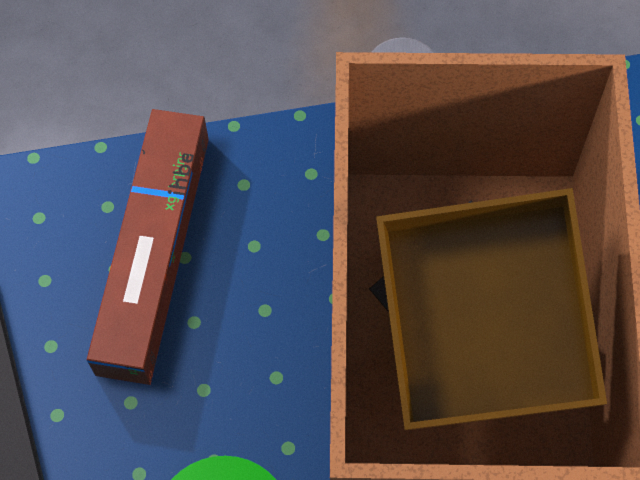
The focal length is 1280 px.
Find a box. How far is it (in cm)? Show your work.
Pixel: (149, 248)
Edge pixels: (116, 379), (180, 113)
Size in the image = √((180 - 116)² + (379 - 113)²) = 274 px
Actual size ≈ 21.9 cm
Distance = focal length × actual size / size in the image = 1280 × 21.9 / 274 = 102.3 cm
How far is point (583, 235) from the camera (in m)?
0.984
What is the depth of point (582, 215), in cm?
98.9
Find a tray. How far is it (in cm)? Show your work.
Pixel: (490, 310)
Edge pixels: (475, 202), (506, 417)
Size in the image = √((506 - 475)² + (417 - 202)²) = 217 px
Actual size ≈ 13.7 cm
Distance = focal length × actual size / size in the image = 1280 × 13.7 / 217 = 80.8 cm
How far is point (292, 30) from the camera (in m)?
2.012
